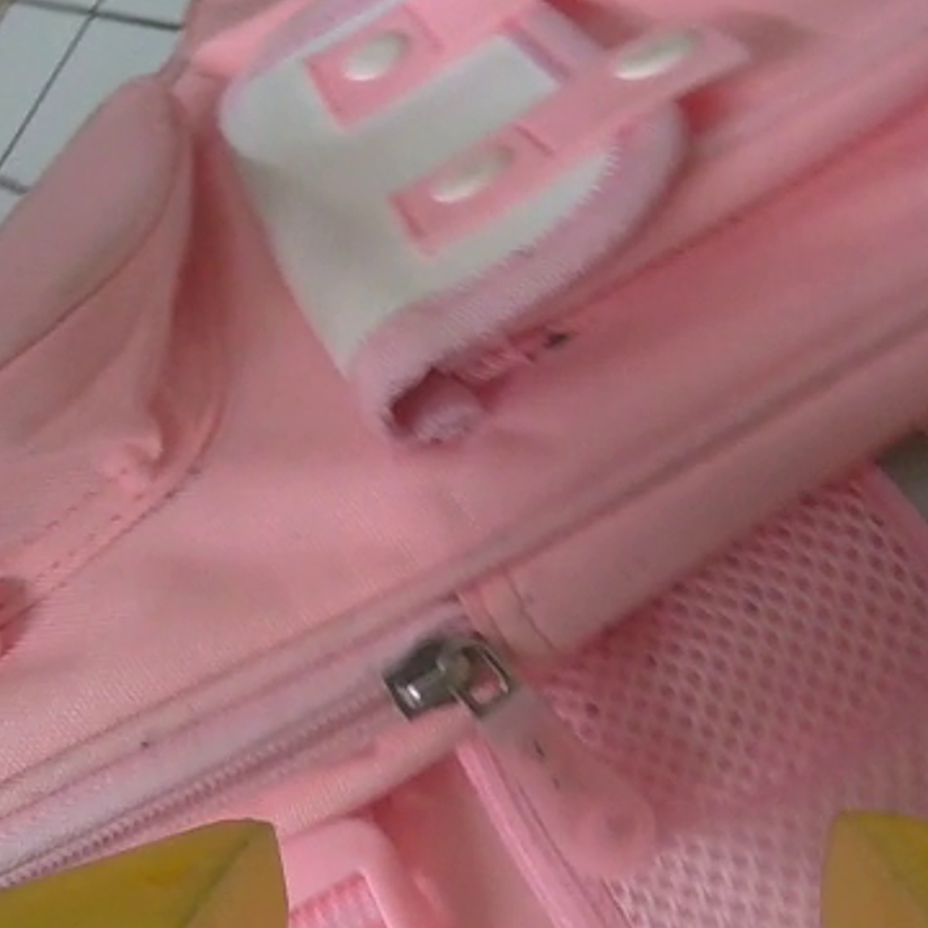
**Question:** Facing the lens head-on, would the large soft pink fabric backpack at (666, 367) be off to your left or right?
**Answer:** left

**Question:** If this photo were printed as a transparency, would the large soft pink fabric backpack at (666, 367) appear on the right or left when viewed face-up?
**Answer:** right

